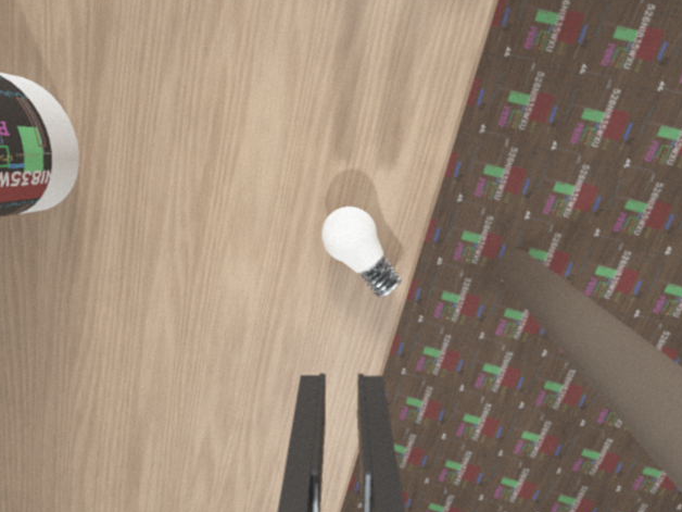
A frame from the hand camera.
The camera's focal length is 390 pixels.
For this image, is point (525, 160) less than 60 cm away from the camera?
no
Compare the bulb at (360, 248) with point (109, 341): which one is closer to the camera?
the bulb at (360, 248)
What's the distance from my viewpoint to point (418, 413)? Roughly is fine.
roughly 110 cm
Report the depth value at point (87, 92). Roughly is fine.
roughly 17 cm
depth from camera for point (484, 415)
Roughly is fine.
roughly 107 cm
From the camera, how far is point (32, 471)? Roughly is fine.
roughly 24 cm
How far off is point (455, 503) from whoever took this picture? Roughly is fine.
roughly 116 cm
